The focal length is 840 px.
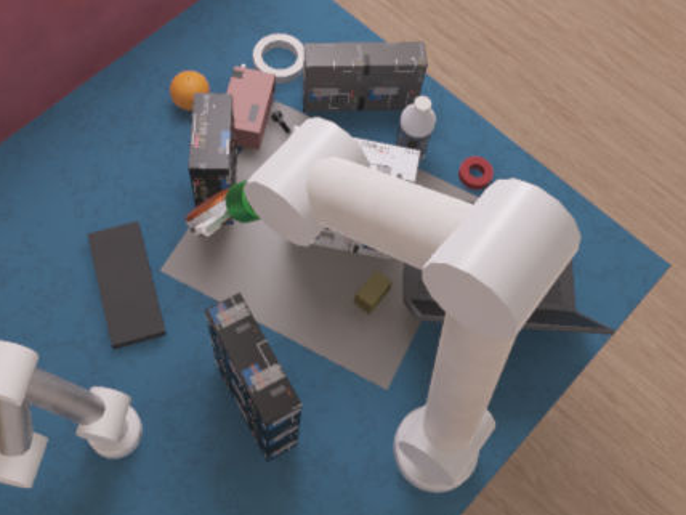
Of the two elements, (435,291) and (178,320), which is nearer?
(435,291)

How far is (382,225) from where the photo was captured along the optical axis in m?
0.87

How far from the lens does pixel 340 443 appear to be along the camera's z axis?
1432 millimetres

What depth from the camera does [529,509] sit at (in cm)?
207.8

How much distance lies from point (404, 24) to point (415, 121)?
1.22 meters

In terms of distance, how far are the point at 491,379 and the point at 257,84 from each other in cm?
86.9

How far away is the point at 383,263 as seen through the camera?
1.57 m

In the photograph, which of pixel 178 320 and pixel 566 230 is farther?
pixel 178 320

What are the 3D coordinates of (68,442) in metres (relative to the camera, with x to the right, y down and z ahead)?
(-0.455, 0.305, 1.399)

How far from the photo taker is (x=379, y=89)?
1643mm

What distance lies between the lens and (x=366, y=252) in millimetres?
1568

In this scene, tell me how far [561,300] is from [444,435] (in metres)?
0.47

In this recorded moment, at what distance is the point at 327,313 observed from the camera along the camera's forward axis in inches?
60.00

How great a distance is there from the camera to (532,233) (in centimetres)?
77.2

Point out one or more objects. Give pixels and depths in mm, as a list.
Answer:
- box (250,105): 1621 mm
- block (372,292): 1501 mm
- bottle (415,127): 1558 mm

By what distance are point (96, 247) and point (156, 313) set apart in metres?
0.17

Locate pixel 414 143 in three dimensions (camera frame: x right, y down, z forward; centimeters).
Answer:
(13.6, -21.7, 159.8)
